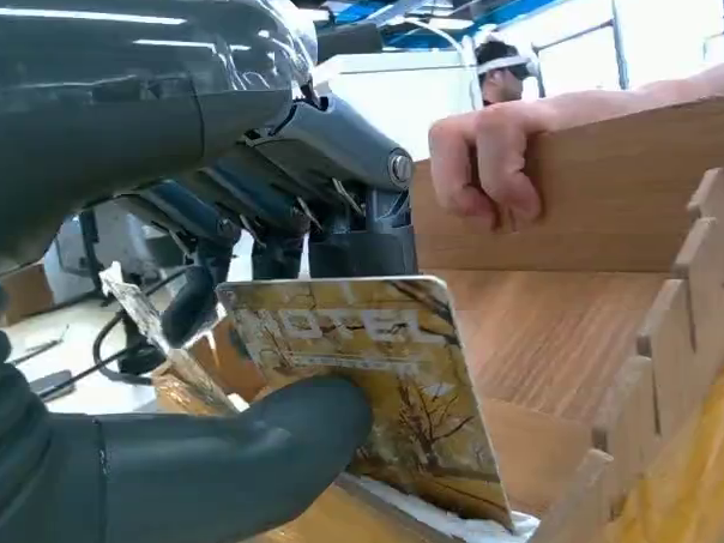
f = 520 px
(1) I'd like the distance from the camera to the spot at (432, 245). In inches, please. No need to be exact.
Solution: 11
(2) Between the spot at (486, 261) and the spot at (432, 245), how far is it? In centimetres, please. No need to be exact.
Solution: 4
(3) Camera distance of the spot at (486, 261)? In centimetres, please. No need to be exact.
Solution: 26
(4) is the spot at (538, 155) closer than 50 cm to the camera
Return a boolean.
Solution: True
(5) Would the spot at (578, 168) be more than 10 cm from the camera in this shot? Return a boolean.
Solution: True
